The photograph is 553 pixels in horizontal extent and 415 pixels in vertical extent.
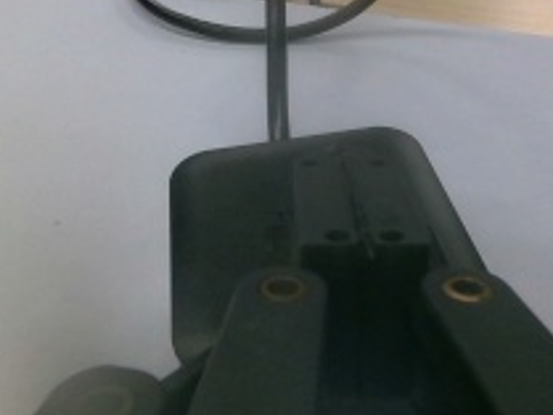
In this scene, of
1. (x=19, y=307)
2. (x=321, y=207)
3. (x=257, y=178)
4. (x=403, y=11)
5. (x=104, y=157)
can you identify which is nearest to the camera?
(x=321, y=207)

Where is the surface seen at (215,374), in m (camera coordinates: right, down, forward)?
(-0.006, 0.017, 0.059)

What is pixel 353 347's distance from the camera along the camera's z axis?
85mm

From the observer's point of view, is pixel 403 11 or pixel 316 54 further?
pixel 403 11

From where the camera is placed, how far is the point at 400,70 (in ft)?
0.855

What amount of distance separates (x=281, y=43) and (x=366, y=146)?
0.089m

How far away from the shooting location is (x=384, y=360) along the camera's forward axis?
8.6 cm

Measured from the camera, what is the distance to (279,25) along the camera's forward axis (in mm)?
197

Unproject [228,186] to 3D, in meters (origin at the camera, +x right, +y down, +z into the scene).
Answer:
(-0.010, -0.005, 0.122)

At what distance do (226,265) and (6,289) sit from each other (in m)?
0.122

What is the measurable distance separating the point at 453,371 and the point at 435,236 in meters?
0.031

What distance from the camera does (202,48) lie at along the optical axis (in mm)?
283

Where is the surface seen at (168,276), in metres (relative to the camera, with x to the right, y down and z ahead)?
(-0.034, 0.021, 0.185)

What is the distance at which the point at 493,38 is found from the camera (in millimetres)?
277

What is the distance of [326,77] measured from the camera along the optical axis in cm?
25.9

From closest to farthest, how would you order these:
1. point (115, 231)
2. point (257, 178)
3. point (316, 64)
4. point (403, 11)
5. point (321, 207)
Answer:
point (321, 207) < point (257, 178) < point (115, 231) < point (316, 64) < point (403, 11)

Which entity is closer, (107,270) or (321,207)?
(321,207)

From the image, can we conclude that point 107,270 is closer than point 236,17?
Yes

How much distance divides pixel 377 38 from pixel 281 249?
0.217 m

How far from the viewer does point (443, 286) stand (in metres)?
0.073

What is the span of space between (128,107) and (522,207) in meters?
0.166

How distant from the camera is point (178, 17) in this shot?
29.2 cm

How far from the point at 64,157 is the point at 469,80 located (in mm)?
176
